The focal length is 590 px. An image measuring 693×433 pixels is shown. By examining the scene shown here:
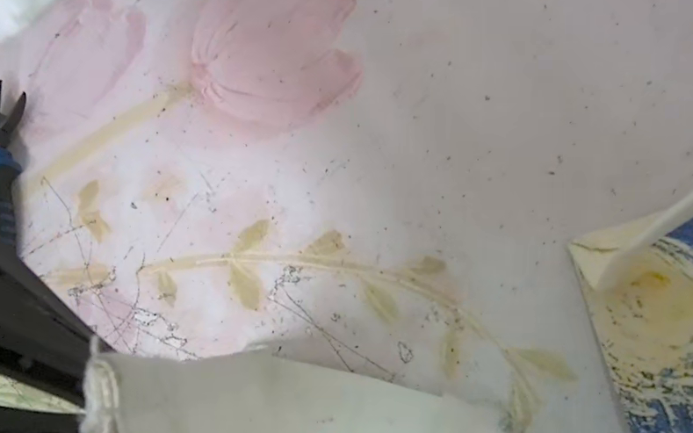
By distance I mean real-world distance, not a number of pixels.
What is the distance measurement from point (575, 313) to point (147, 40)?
29.4cm

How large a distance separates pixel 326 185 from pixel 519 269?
112 millimetres

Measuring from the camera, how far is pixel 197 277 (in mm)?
341

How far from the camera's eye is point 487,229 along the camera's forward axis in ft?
1.06

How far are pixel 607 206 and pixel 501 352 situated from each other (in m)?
0.09

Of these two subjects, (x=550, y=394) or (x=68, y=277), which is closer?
(x=550, y=394)

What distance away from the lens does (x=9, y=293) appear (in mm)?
116

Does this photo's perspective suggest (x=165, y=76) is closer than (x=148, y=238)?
No

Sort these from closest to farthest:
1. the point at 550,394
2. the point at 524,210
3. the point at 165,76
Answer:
1. the point at 550,394
2. the point at 524,210
3. the point at 165,76

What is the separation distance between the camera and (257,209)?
1.133ft

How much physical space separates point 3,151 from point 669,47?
384 mm

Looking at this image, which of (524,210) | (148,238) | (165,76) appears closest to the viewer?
(524,210)

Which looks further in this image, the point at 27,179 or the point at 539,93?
the point at 27,179

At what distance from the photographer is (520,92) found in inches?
13.34

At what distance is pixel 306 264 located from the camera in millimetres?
333

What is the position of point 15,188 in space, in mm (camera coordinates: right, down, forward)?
(-221, -17, 374)

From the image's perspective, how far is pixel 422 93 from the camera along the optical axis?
34.7 centimetres

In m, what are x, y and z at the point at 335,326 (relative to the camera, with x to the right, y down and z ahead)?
(-0.007, 0.058, 0.322)

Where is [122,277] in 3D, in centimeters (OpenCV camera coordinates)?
(-13.9, 3.6, 34.8)

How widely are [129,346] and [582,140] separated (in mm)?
272

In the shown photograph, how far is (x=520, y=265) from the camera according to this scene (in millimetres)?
317

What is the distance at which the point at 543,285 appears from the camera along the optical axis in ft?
1.03

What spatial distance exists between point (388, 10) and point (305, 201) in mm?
112
